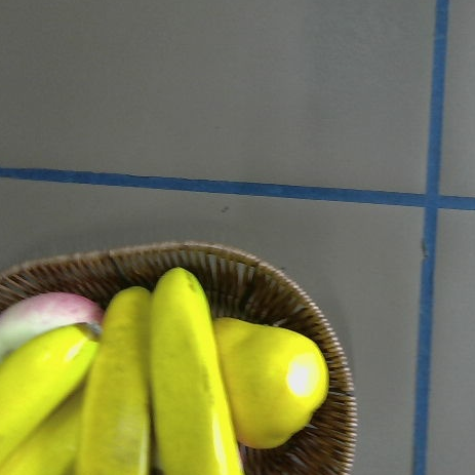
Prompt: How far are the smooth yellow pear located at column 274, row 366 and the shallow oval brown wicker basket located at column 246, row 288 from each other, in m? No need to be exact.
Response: 0.08

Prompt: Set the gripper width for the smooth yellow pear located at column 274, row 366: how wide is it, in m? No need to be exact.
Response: 0.07

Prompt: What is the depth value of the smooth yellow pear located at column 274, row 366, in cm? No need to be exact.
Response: 29

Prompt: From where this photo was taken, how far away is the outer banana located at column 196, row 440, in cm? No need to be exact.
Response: 26

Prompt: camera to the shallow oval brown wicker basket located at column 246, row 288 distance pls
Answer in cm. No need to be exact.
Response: 35

